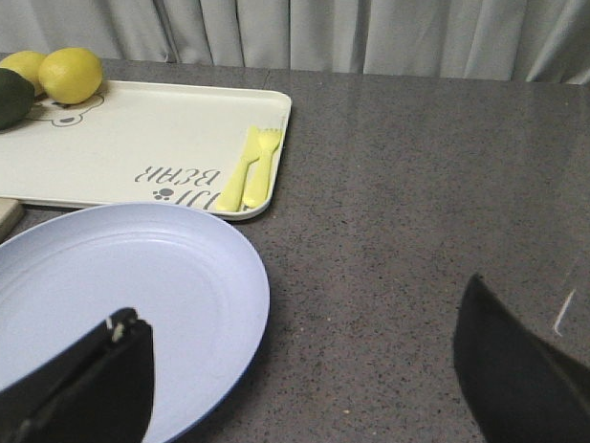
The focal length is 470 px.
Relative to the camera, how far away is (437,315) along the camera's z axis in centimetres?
36.2

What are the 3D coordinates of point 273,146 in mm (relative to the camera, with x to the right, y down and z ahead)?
(-24, -84, 528)

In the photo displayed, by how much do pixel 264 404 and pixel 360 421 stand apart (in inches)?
2.39

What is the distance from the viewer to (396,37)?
2.202 feet

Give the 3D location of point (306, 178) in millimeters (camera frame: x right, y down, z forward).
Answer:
(12, -46, 498)

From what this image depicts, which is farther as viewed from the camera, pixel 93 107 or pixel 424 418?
pixel 93 107

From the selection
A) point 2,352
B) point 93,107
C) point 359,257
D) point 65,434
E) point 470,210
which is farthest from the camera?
point 93,107

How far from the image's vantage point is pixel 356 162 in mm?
523

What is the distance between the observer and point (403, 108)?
2.058 ft

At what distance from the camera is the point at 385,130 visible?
580 millimetres

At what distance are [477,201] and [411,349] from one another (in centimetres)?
20.0

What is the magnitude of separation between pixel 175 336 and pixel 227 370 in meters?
0.057

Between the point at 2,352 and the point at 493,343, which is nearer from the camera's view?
the point at 493,343

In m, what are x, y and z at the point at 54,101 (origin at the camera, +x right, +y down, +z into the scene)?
(-0.314, -0.156, 0.612)

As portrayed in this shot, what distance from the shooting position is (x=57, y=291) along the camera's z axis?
1.207 ft

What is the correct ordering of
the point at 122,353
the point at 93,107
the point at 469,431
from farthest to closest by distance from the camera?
the point at 93,107 > the point at 469,431 > the point at 122,353

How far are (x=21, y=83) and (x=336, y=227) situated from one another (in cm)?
40.3

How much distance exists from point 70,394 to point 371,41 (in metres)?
0.680

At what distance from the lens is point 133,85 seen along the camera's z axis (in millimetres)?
641

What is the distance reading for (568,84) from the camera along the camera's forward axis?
69.8cm

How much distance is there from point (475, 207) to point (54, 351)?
1.257ft

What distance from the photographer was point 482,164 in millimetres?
525

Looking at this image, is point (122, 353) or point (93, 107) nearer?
point (122, 353)
